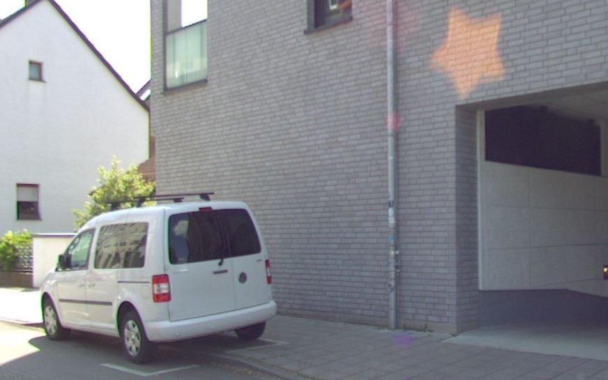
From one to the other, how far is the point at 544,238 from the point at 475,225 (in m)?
1.86

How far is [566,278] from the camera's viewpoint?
10922 mm

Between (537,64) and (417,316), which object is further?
(417,316)

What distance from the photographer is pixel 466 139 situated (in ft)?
30.3

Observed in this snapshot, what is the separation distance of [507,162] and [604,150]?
11.5 ft

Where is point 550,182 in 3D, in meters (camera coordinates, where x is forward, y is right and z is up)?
(10.70, 3.94, 0.13)

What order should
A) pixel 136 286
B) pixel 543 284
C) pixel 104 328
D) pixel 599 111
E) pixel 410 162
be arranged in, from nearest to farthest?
pixel 136 286, pixel 104 328, pixel 410 162, pixel 543 284, pixel 599 111

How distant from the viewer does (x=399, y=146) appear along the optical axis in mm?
9770

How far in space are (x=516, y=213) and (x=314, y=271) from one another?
128 inches

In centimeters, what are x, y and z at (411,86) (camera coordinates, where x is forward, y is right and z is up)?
(963, 151, 140)

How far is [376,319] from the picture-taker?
9975 mm

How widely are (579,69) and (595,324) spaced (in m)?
5.04

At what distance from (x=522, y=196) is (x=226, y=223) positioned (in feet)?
14.2

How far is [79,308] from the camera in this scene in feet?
31.3

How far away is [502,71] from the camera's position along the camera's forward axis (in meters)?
8.56

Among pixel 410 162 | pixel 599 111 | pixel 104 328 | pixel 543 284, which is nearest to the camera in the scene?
pixel 104 328

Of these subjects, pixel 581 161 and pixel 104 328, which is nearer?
pixel 104 328

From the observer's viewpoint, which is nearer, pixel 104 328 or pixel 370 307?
pixel 104 328

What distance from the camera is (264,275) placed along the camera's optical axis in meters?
8.72

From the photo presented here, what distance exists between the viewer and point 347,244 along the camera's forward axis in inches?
412

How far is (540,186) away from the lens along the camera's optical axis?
1046 centimetres

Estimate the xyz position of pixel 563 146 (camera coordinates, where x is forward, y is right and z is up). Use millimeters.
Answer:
(11237, 4346, 725)

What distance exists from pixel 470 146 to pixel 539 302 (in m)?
2.90
